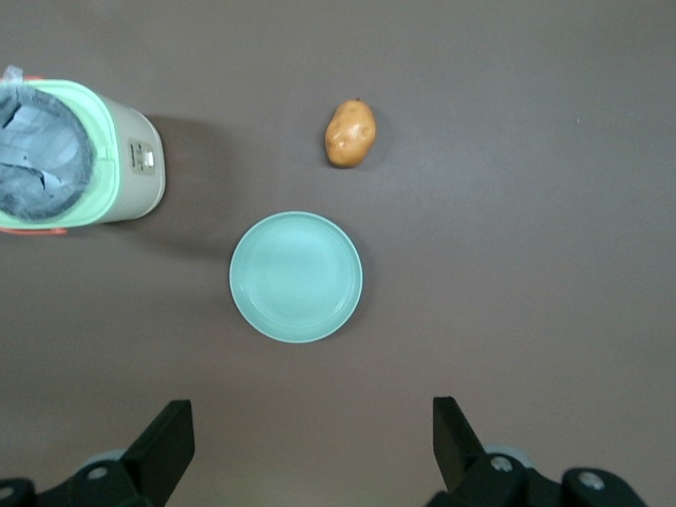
Operator: Tell which is farther away: the point at <73, 199> or the point at <133, 310>.
Robot: point at <133, 310>
Operator: what's the gap in depth from the point at <21, 131> to the point at <162, 256>
Measure in cm. Number only.
Robot: 17.3
Operator: Give the depth of the point at <653, 160> relative to the camera. Measure in cm. Number only.
Robot: 59.9
Operator: Is the point at <494, 189> at a shallower depth than the point at <60, 110>?
Robot: Nope
Operator: Q: distance between the point at <21, 131> and the point at <133, 310>, in cm? Number only.
Robot: 29.5
